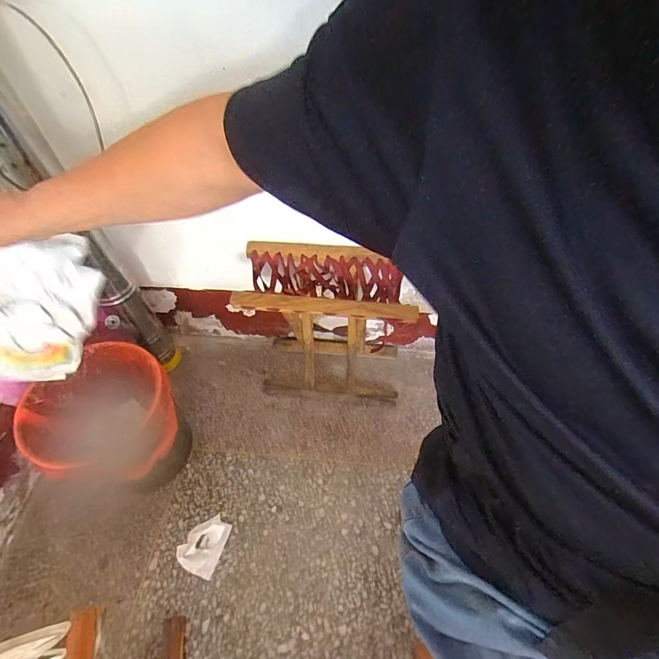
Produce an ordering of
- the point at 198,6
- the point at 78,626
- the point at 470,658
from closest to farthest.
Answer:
the point at 470,658 < the point at 78,626 < the point at 198,6

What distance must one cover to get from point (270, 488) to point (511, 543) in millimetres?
598

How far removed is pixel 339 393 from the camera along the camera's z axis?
0.945 meters

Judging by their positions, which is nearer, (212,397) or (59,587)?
(59,587)

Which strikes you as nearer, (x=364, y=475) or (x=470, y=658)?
(x=470, y=658)

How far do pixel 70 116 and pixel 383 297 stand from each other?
62.2 centimetres

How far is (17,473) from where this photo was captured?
79.6cm

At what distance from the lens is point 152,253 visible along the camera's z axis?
0.840 m

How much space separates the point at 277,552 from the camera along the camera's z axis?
752 millimetres

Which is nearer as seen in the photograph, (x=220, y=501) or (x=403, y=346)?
(x=220, y=501)

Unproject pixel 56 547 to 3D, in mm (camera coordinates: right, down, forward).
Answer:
(-548, 437, 776)

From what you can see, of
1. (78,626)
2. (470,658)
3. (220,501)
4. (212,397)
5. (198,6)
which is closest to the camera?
(470,658)

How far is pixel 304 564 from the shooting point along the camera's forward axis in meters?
0.739

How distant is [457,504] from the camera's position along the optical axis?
1.250 feet

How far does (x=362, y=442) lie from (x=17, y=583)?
0.724 m

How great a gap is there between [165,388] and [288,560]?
0.404 metres

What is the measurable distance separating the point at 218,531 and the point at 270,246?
0.576 m

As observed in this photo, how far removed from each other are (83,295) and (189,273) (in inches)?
14.99

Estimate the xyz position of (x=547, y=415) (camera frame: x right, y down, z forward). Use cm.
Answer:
(13.4, 5.3, 23.7)

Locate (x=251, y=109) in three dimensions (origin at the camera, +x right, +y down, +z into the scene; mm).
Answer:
(-62, -173, 306)

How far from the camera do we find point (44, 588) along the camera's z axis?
731 mm

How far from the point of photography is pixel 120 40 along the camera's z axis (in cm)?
55.6

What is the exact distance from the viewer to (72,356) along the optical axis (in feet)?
1.831
